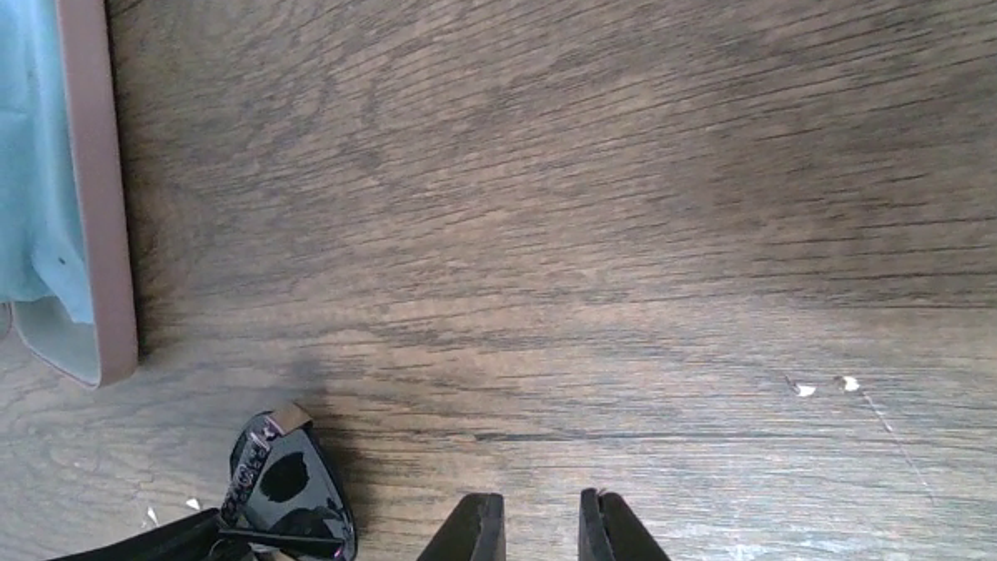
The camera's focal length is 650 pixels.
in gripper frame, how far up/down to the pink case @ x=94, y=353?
4.8cm down
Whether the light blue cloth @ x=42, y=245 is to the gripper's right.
No
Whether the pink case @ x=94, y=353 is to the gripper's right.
No
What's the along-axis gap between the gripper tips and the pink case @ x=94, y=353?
Approx. 13.1cm
